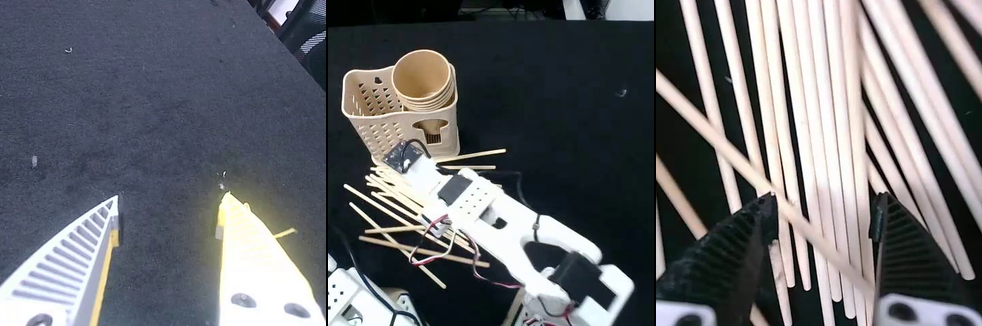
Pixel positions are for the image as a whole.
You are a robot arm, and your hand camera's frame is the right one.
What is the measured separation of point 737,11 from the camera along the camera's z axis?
13.6 centimetres

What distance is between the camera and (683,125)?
14.9cm

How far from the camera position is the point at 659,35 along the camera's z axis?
0.14 metres

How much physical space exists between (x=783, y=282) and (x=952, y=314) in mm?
108

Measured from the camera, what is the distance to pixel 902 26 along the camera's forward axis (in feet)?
0.46

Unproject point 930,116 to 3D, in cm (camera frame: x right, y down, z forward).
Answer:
(4.9, -2.0, 14.8)

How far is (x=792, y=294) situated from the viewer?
17.3 centimetres

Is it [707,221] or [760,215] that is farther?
[707,221]

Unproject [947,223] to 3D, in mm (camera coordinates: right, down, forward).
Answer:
(61, 29, 161)

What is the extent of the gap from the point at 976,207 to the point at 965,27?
8.1cm

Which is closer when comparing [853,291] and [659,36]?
[659,36]

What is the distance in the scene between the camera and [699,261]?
94mm

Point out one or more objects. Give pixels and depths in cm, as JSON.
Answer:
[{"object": "wooden chopsticks", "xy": [817, 101], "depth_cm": 14.5}]

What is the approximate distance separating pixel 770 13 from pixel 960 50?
3.19 inches

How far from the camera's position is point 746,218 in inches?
4.61

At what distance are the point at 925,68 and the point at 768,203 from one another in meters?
0.09

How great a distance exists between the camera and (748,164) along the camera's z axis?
0.15 metres

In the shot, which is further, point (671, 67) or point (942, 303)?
point (671, 67)
